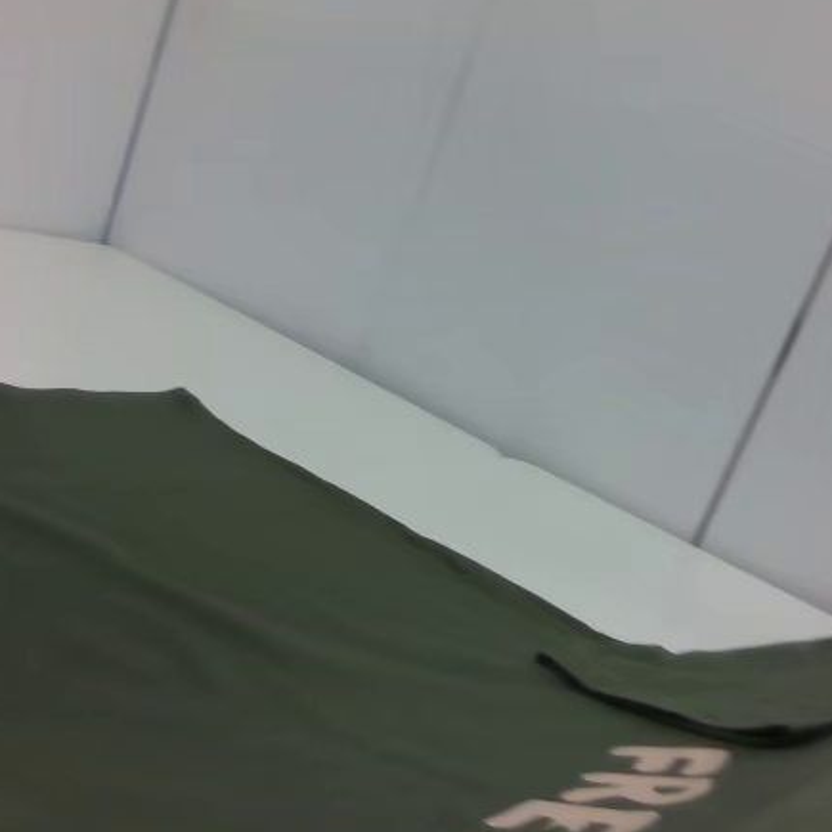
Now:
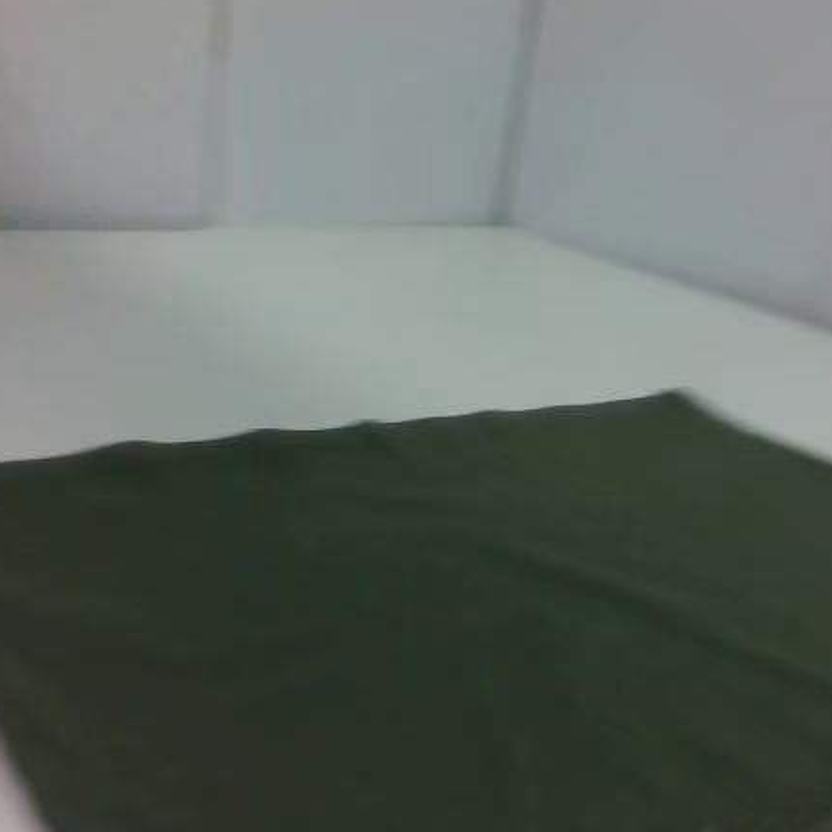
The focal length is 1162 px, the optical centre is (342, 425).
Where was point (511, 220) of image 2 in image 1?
[111, 240]
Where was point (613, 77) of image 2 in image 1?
[221, 125]
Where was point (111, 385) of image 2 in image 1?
out of view
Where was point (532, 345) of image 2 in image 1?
[107, 355]
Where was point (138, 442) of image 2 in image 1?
out of view
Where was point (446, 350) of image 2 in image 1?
[19, 348]
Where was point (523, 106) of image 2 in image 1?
[139, 135]
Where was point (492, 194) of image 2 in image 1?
[103, 213]
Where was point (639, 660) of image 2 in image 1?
[110, 620]
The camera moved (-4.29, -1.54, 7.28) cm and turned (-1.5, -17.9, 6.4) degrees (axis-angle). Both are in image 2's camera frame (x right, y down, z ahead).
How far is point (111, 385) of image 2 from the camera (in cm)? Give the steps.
In image 1: out of view, so can't triangulate
Depth ≈ 65.8 cm
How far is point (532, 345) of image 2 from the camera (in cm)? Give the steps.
In image 1: (107, 355)
Lens distortion: small
Without the rotation = (107, 355) rotated by (1.5, 17.9, -6.4) degrees = (465, 332)
Parallax in x = 465 − 532 = -67 px
Pixels from centre = 465 − 342 = 123 px
Depth = (focal length × move right − pixels from centre × move ahead) / parallax = (1162 × (-4.29) − 123 × 7.28) / (-67) = (-4984.98 − 895.44) / (-67) = -5880.42 / (-67) = 87.8 cm
